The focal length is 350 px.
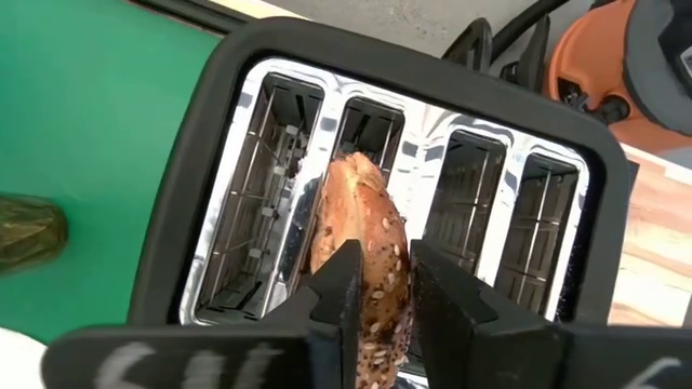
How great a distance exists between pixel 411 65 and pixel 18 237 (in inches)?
12.18

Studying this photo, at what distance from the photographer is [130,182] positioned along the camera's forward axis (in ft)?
1.069

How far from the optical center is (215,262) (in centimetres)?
18.3

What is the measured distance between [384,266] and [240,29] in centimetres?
14.4

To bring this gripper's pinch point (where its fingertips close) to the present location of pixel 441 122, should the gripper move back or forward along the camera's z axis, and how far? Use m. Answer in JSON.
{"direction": "forward", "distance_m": 0.077}

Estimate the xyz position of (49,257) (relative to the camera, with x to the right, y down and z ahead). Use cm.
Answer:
(-26.4, 5.5, 30.5)

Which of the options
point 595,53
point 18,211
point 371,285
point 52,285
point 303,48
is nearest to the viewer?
point 371,285

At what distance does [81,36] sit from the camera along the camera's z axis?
0.328 metres

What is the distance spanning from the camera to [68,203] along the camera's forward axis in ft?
1.052

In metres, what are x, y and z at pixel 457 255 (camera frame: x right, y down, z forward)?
(0.066, 0.036, 0.210)

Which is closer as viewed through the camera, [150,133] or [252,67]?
[252,67]

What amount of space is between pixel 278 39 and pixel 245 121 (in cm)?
4.5

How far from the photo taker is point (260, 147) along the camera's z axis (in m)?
0.212

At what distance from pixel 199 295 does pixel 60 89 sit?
0.291 metres

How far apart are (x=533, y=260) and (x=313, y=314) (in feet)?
0.580

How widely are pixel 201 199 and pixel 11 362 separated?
0.978ft

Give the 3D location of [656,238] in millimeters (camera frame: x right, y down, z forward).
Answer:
(325, 44, 364)

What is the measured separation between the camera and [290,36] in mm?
177

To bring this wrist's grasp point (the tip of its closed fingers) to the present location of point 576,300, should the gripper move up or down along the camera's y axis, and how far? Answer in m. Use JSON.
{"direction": "down", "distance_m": 0.038}

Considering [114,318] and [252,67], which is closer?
[252,67]

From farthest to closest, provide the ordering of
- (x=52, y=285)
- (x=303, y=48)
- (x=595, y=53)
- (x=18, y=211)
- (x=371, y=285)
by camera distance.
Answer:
(x=595, y=53)
(x=52, y=285)
(x=18, y=211)
(x=303, y=48)
(x=371, y=285)

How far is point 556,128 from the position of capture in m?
0.188

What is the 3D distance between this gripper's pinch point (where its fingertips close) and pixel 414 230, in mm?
77

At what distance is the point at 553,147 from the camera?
190mm

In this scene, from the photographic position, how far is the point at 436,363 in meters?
0.082

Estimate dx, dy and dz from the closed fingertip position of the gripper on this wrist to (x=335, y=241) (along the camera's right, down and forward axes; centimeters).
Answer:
(-1.5, -0.3, 0.8)
